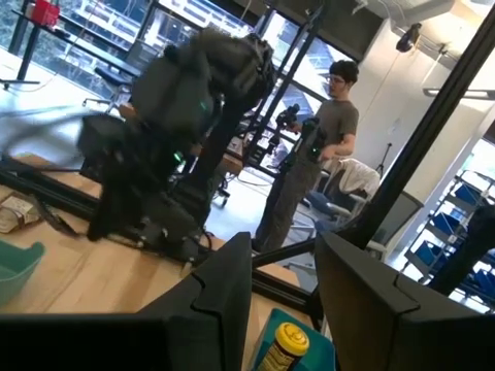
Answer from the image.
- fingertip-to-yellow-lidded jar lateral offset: right: 0.03 m
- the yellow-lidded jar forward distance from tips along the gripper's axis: 0.26 m
